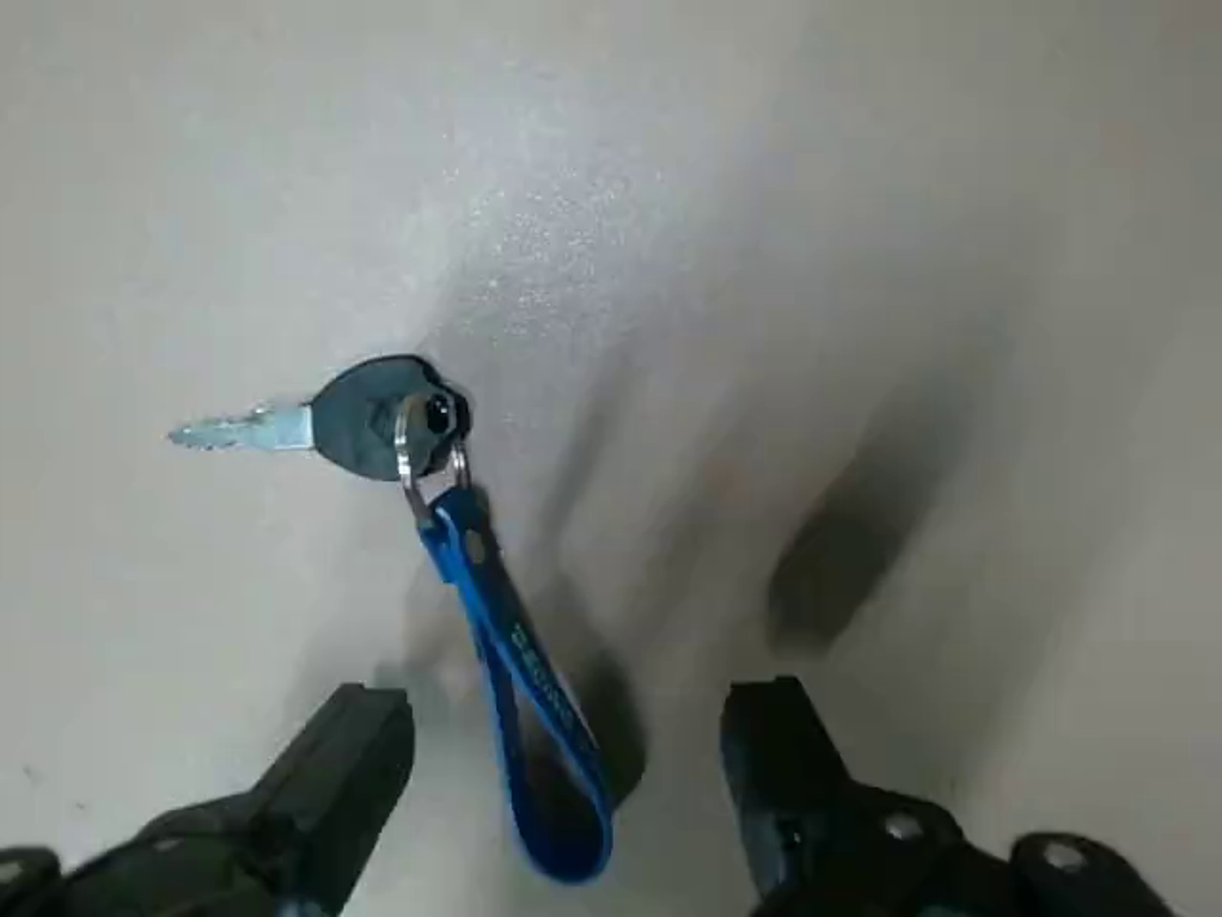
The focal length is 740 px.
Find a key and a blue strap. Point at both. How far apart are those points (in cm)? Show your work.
Key: at (346, 421), depth ≈ 16.5 cm
Blue strap: at (569, 851), depth ≈ 18.1 cm
Difference across the image ≈ 11.6 cm
Depth difference = 18.1 - 16.5 = 1.6 cm
Distance = √(difference across the image² + depth difference²) = √(11.6² + 1.6²) = 11.7 cm
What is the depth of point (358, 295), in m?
0.165
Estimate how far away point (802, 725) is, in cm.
12.3
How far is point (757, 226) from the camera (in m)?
0.165
